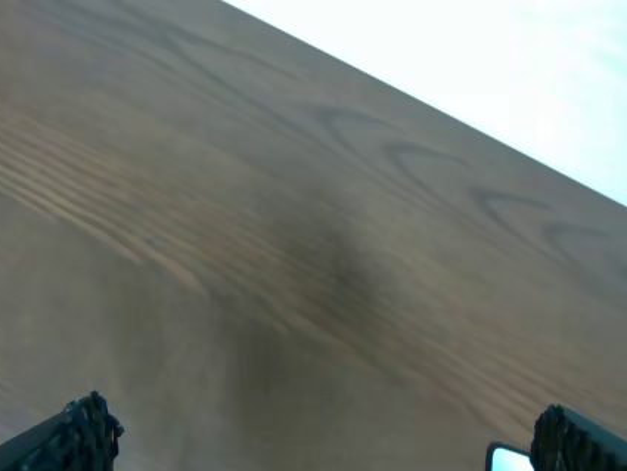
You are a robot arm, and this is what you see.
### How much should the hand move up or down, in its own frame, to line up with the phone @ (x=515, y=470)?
down: 257 millimeters

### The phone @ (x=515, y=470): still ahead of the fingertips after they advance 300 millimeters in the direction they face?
no

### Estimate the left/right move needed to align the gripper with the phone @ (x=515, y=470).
right: 162 millimeters

